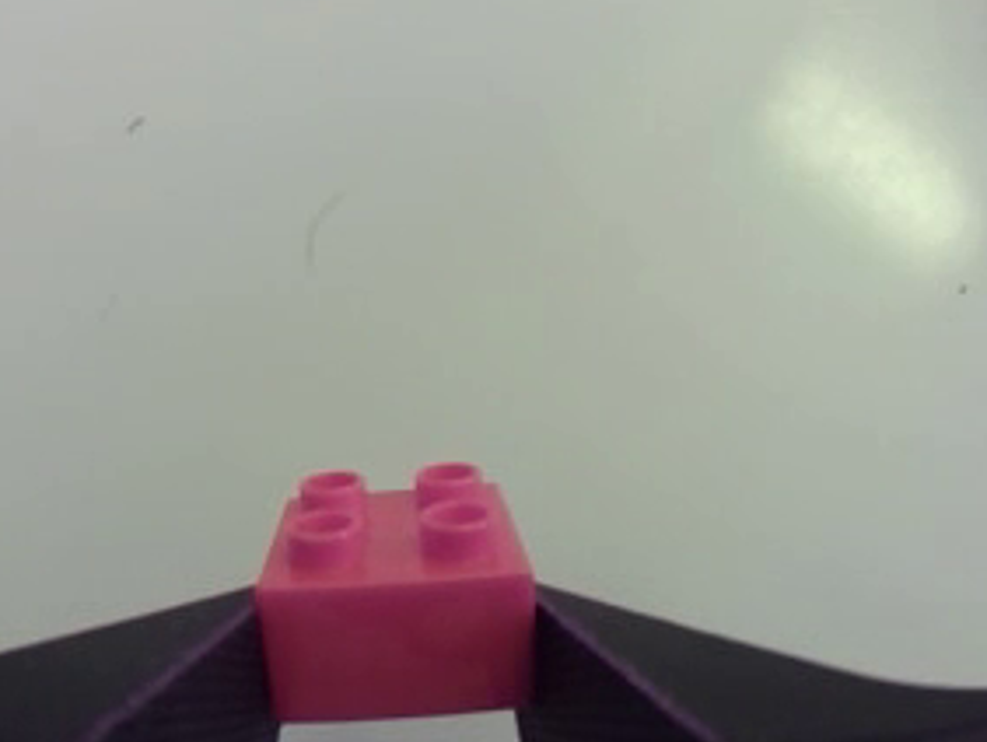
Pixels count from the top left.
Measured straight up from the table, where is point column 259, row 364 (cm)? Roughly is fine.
0

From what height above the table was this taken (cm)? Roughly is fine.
18

